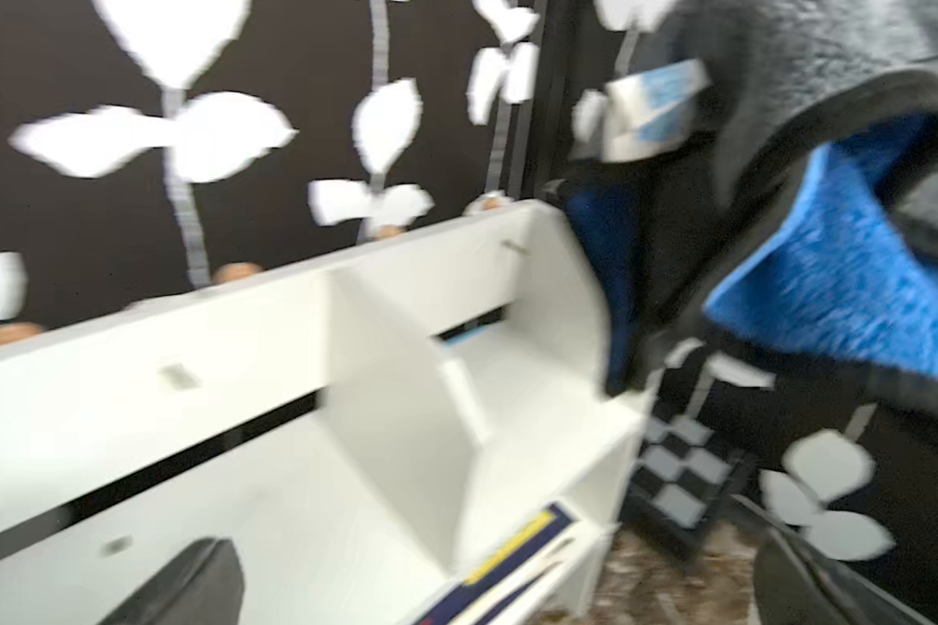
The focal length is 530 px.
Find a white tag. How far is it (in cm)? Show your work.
Location: (647, 128)
Edge pixels: (643, 72), (664, 151)
Apparent span = √((664 − 643)² + (151 − 72)²) = 82 px
Physical span ≈ 2.4 cm
Distance from the camera = focal length × physical span / apparent span = 530 × 2.4 / 82 = 15.5 cm
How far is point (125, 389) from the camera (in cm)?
25.4
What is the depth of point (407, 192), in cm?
66.7
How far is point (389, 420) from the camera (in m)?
0.297
